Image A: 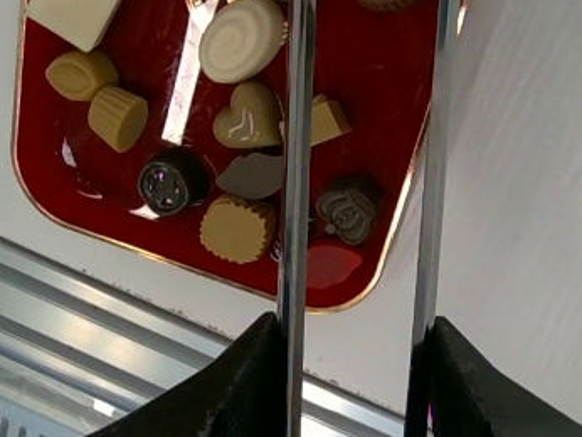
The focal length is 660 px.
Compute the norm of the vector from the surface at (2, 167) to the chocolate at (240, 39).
141mm
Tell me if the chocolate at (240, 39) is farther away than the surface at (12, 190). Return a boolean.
false
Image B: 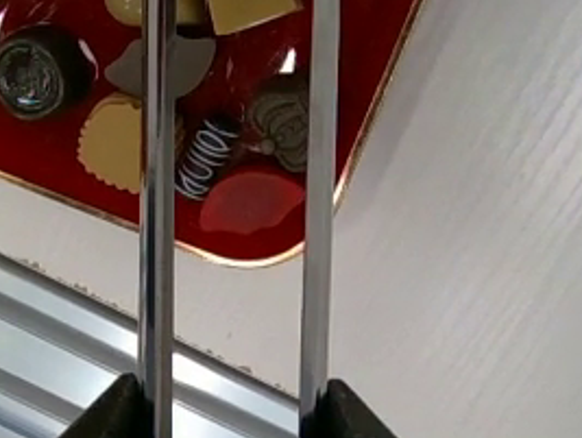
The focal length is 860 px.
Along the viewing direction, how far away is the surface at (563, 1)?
243mm
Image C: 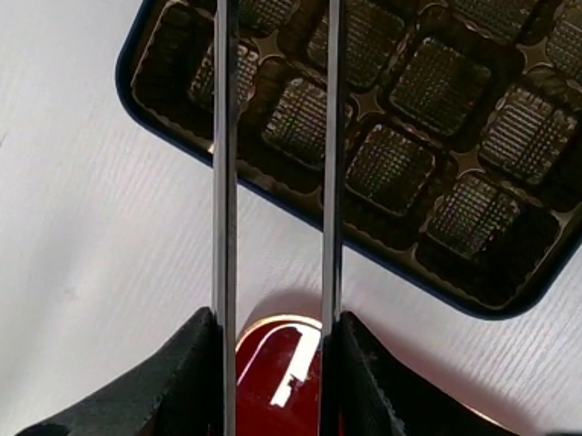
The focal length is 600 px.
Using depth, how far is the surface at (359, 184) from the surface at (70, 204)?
146mm
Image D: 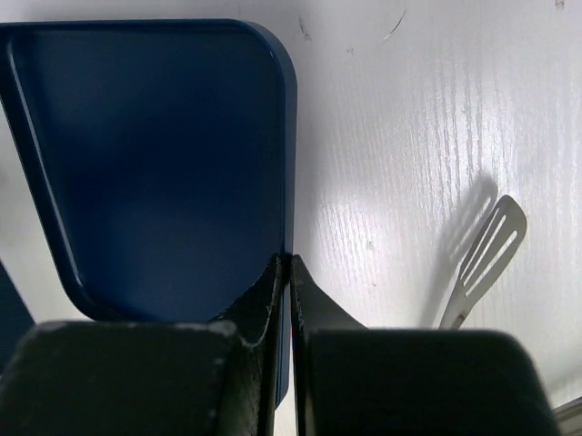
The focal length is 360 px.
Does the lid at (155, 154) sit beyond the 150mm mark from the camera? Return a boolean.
true
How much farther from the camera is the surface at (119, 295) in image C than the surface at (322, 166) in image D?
100mm
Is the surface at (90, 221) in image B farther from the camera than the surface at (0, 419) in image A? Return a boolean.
false
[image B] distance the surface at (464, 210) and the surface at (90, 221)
121mm
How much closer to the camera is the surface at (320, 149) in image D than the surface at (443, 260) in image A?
74mm
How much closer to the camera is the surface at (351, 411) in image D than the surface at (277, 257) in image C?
259mm
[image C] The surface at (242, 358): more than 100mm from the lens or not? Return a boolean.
true
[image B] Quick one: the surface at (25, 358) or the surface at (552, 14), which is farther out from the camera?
the surface at (25, 358)
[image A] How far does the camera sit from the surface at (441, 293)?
280mm
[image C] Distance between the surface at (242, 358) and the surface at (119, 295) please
72mm
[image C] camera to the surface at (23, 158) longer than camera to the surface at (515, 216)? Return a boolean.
true
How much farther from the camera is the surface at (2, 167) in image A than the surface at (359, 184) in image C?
55mm
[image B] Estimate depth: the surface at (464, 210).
265mm
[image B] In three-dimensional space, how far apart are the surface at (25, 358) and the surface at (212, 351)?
70mm
